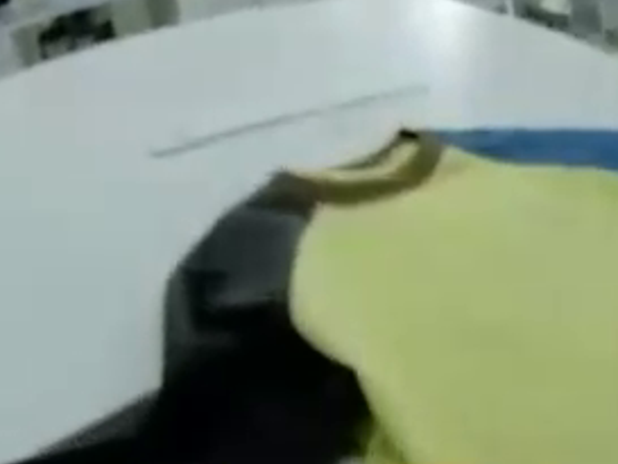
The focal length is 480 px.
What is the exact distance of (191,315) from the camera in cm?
21.9

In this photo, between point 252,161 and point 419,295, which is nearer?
point 419,295

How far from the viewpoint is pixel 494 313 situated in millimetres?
219

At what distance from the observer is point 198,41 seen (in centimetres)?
73.1

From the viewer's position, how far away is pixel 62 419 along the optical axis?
0.614 ft

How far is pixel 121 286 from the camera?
0.260 metres

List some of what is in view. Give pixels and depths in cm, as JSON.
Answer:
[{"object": "collar", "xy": [381, 164], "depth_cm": 33.7}, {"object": "thin grey strip", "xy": [286, 118], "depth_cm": 43.3}]

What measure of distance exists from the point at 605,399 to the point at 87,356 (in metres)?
0.247

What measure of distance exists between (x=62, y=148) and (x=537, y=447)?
0.465 metres

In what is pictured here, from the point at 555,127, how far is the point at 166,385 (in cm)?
39.2

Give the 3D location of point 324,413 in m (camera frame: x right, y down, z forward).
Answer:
(0.006, 0.072, 0.182)

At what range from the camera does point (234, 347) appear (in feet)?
0.666

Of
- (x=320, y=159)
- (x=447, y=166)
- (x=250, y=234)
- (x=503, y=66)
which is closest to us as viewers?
(x=250, y=234)

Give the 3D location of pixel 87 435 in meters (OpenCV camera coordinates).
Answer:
(-0.091, 0.081, 0.169)

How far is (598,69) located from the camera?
1.899 ft

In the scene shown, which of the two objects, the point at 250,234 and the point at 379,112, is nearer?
the point at 250,234

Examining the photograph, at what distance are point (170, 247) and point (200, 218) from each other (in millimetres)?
33

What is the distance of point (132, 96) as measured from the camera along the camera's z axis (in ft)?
1.760
